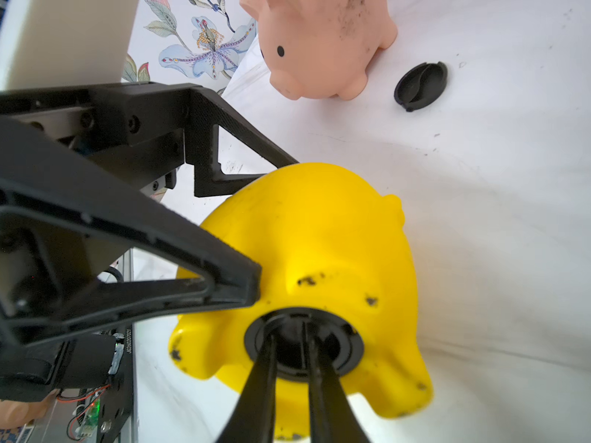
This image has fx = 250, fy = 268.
The white worktop at pixel column 538, row 230 lies at roughly one hundred thirteen millimetres from the camera.
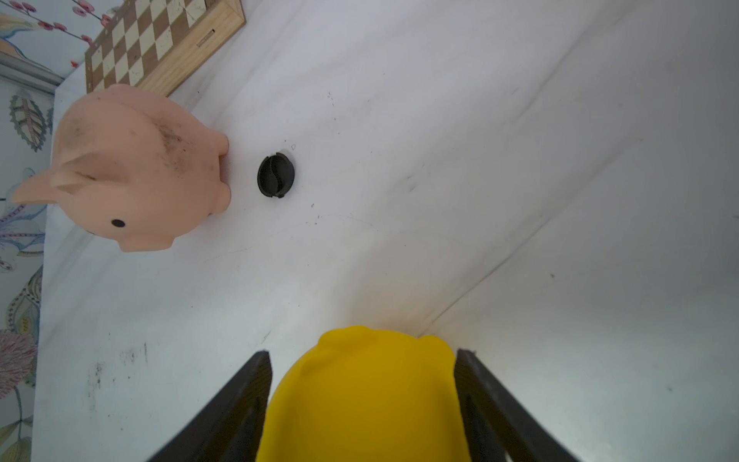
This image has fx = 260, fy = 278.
The table at pixel column 439, row 179 lies at roughly one hundred sixty-seven millimetres from the camera.
